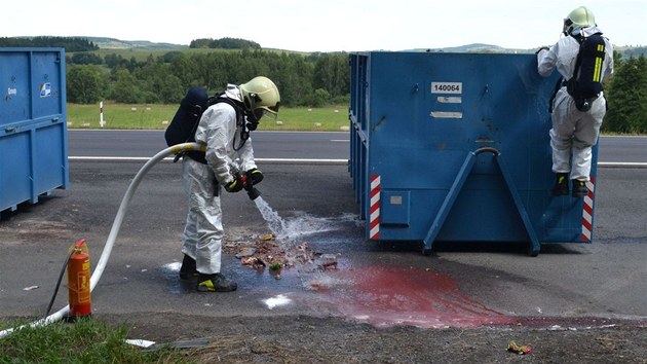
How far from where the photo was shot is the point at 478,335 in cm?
636

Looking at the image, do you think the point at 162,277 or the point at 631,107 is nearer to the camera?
the point at 162,277

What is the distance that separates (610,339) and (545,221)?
3028 millimetres

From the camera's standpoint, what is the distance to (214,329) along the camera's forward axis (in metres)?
6.46

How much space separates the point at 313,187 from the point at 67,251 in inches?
204

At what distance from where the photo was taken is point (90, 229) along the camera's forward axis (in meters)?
10.3

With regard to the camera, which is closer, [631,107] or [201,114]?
[201,114]

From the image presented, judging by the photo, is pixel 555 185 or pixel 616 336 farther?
pixel 555 185

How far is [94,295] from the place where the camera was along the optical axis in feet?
24.4

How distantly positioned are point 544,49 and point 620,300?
2.68 metres

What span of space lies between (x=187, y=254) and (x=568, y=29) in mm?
4415

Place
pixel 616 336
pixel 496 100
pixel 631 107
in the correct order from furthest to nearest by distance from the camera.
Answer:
pixel 631 107, pixel 496 100, pixel 616 336

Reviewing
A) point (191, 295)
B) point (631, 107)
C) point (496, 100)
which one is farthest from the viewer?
point (631, 107)

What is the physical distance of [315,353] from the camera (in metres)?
5.89

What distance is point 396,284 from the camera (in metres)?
8.05

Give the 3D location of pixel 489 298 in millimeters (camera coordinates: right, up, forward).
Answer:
(1476, -1037, 7633)

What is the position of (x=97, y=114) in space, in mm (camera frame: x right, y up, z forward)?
(-9274, 2755, 35125)

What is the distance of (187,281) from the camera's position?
8008 millimetres

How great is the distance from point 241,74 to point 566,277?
1285 inches

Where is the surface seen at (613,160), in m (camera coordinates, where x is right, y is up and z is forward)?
(6.08, 0.44, 17.98)

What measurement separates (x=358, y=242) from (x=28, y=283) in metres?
3.67

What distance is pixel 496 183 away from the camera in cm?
909

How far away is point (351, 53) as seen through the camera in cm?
1287
